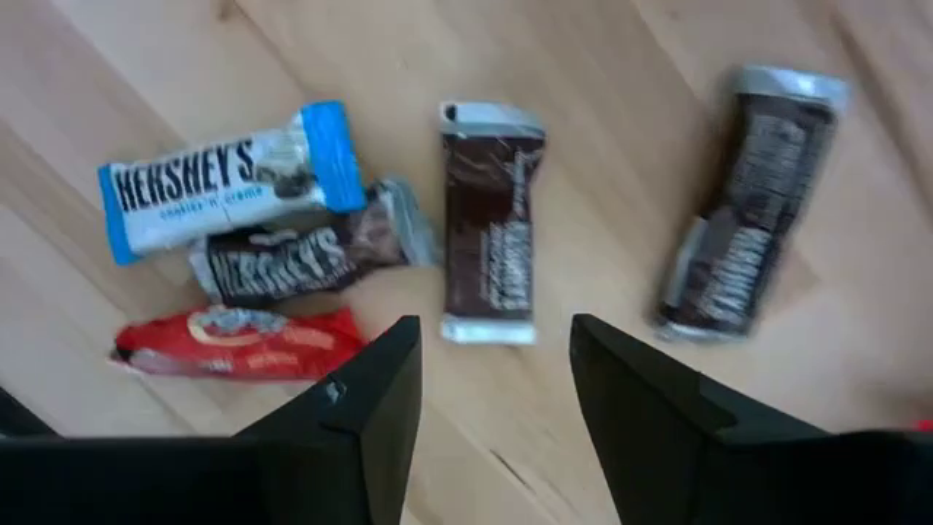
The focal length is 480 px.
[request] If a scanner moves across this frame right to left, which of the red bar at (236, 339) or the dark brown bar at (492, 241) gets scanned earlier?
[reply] the dark brown bar
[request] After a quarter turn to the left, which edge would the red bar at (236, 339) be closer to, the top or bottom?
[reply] bottom
